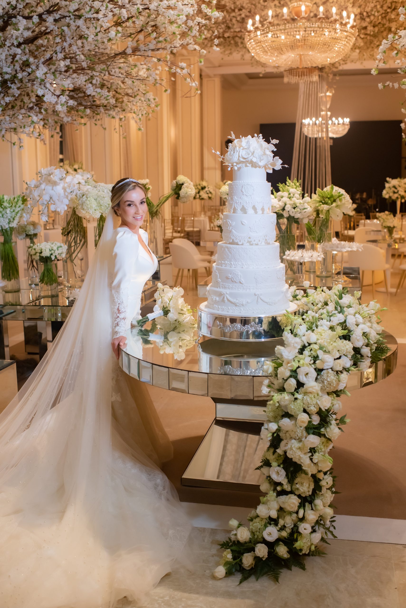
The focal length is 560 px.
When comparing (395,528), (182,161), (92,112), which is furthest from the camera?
(182,161)

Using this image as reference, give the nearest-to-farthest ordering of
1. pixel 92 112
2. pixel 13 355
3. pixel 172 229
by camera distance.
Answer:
pixel 92 112 → pixel 13 355 → pixel 172 229

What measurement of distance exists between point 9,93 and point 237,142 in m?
1.83

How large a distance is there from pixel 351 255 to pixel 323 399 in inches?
308

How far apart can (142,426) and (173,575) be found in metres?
0.97

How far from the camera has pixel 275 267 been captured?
3230mm

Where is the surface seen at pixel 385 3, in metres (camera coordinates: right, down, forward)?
(3.63, -5.99, 11.24)

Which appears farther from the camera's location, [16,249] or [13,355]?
[13,355]

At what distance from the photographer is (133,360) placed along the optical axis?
2.87m

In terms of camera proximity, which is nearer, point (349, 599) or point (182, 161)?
point (349, 599)

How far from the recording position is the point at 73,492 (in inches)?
112

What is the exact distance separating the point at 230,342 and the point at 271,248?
59 cm

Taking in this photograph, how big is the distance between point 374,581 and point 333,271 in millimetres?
3366

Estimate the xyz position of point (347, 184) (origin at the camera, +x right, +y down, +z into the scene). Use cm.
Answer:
(507, -421, 1981)

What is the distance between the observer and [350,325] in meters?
2.74

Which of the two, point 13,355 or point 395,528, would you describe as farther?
point 13,355

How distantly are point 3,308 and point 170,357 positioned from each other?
8.02ft

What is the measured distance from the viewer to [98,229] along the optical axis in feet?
16.5

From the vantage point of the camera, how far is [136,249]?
130 inches

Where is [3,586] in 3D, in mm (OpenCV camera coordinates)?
(-852, 1206, 2410)

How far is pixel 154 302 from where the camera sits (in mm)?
4801

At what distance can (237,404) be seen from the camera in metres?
3.31

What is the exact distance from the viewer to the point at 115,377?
10.8ft
